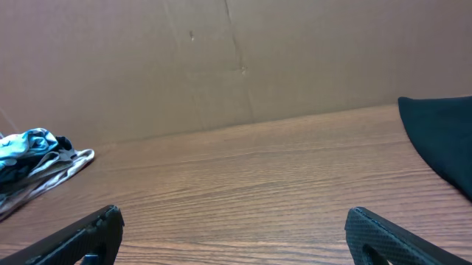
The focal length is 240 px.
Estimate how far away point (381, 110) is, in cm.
54.6
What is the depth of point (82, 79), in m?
0.68
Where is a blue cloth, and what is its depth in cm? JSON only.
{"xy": [28, 144], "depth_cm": 54.0}
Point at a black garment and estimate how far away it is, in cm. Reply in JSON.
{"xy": [436, 118], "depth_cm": 43.5}
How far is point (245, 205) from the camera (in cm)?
37.1
